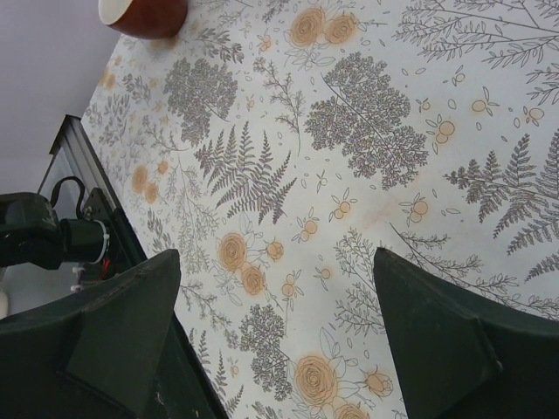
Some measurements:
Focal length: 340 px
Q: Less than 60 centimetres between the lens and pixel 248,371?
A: yes
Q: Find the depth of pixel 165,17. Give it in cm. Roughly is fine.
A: 44
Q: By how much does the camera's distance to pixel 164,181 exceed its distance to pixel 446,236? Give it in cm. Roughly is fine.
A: 21
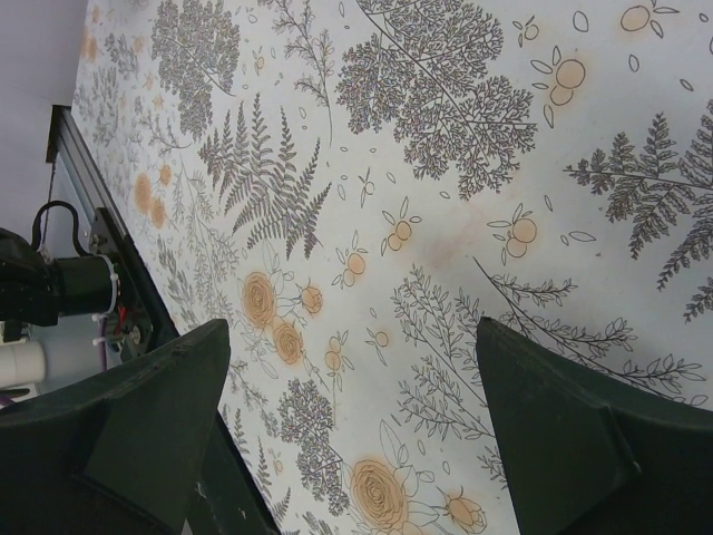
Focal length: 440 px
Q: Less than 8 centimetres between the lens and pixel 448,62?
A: no
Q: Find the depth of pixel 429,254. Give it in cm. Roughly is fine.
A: 21
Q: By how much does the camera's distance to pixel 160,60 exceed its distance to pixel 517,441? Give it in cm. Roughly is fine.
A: 28
